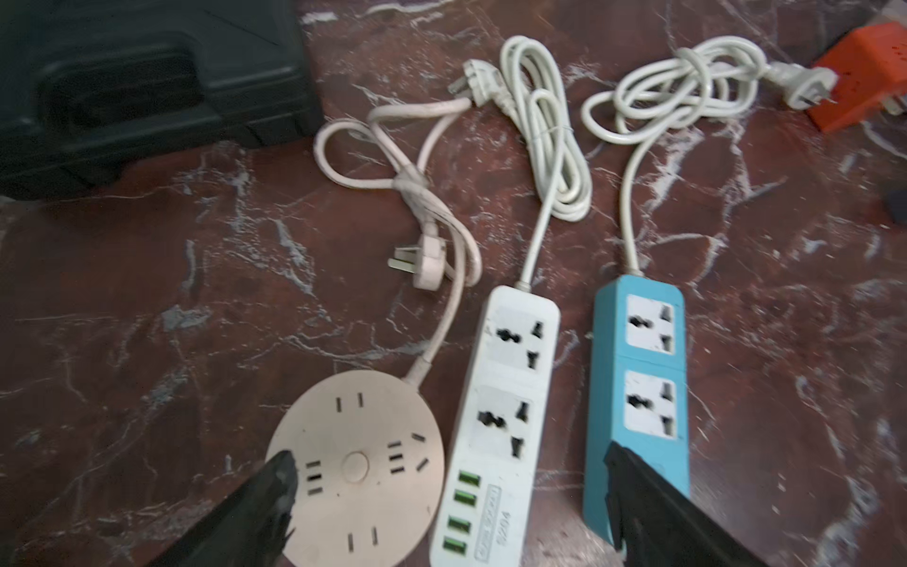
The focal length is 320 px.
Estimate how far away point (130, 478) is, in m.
0.194
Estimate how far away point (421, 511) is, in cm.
17.6
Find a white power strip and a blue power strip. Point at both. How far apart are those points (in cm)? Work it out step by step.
White power strip: at (483, 512), depth ≈ 17.8 cm
Blue power strip: at (637, 379), depth ≈ 20.8 cm
Gap in the image plane ≈ 12.1 cm
Depth gap = 20.8 - 17.8 = 3.0 cm
Distance = √(gap in the image plane² + depth gap²) = √(12.1² + 3.0²) = 12.5 cm
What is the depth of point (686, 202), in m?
0.288
